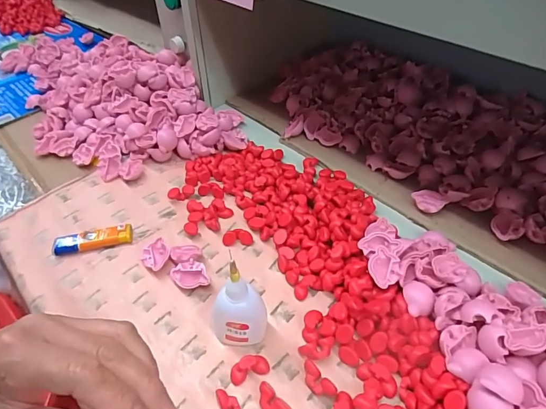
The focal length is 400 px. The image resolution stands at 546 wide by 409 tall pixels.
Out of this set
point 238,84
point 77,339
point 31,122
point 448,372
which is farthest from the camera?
point 238,84

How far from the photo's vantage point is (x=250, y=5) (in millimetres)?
385

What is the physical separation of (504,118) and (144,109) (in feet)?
1.579

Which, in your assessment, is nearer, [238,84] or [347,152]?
[347,152]

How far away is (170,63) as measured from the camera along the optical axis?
641 millimetres

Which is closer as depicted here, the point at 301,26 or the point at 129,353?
the point at 129,353

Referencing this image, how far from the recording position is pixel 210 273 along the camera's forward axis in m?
0.402

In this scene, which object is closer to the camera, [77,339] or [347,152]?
[77,339]

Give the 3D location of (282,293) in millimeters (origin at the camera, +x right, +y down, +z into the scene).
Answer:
(9, 84, 386)

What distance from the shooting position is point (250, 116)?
593 millimetres

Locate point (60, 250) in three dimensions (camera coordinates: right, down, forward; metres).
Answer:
(-0.225, 0.048, 0.428)

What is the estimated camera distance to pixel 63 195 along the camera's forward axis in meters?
0.489

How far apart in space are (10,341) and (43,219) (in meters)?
0.285

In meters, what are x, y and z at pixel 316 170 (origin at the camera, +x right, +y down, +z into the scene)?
(0.054, -0.043, 0.499)

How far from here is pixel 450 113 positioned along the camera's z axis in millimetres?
548

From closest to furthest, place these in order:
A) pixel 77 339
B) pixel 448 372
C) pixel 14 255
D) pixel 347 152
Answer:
pixel 77 339 < pixel 448 372 < pixel 14 255 < pixel 347 152

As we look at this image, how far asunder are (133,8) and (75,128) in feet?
1.874

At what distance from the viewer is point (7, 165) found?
1.823 feet

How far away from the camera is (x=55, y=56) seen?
74.5 centimetres

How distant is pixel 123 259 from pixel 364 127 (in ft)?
1.113

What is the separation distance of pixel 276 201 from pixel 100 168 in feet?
0.775

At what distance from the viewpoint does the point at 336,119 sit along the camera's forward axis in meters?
0.544

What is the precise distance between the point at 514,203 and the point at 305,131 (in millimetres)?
262
